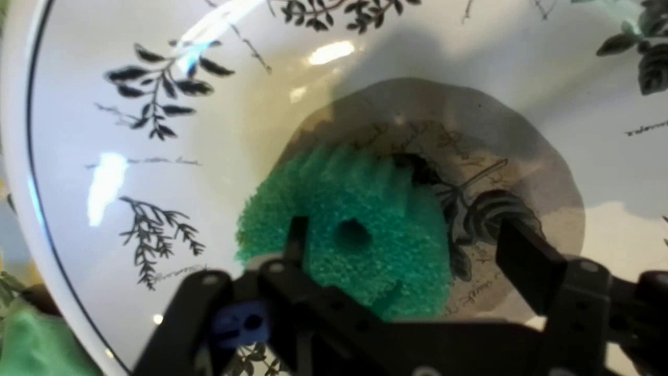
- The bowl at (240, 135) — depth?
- approx. 19.0 centimetres
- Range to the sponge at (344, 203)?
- approx. 14.8 centimetres
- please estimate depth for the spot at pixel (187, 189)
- approx. 20.7 centimetres
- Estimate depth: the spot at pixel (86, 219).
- approx. 18.9 centimetres
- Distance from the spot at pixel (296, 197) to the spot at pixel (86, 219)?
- approx. 11.4 centimetres
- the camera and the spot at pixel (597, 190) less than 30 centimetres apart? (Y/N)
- Y
